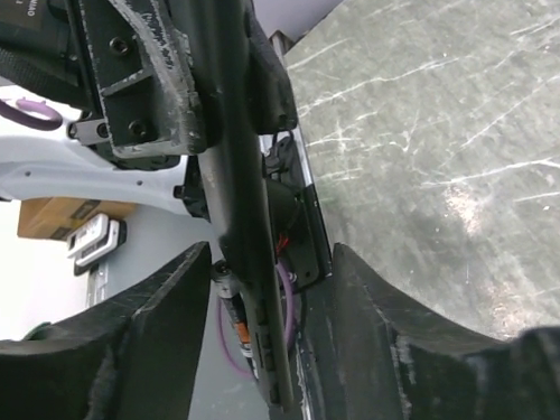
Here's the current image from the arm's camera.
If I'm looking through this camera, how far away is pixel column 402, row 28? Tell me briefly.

Estimated at 49 centimeters.

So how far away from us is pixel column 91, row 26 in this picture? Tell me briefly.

Roughly 15 centimeters from the viewpoint.

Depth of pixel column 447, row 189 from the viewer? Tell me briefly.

About 40 centimeters.

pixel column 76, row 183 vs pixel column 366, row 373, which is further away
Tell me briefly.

Pixel column 76, row 183 is further away.

